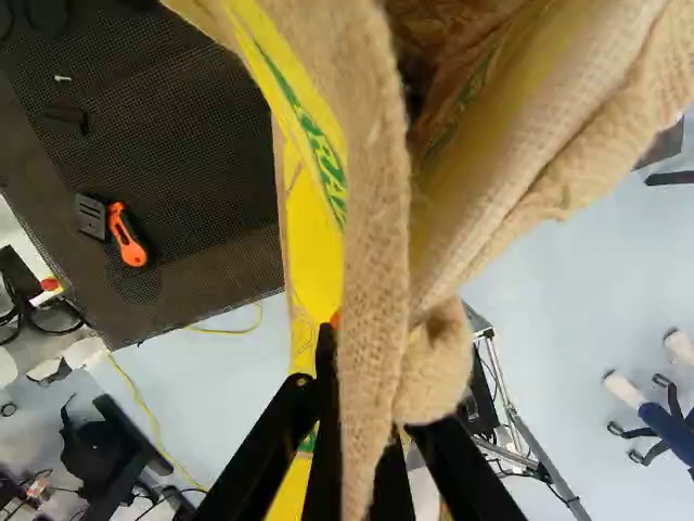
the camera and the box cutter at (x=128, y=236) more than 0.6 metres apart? No
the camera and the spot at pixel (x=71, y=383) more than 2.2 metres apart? No
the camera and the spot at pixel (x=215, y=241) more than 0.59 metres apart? No
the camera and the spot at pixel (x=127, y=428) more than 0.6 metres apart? Yes
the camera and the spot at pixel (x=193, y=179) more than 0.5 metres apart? No
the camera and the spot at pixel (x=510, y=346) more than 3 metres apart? No
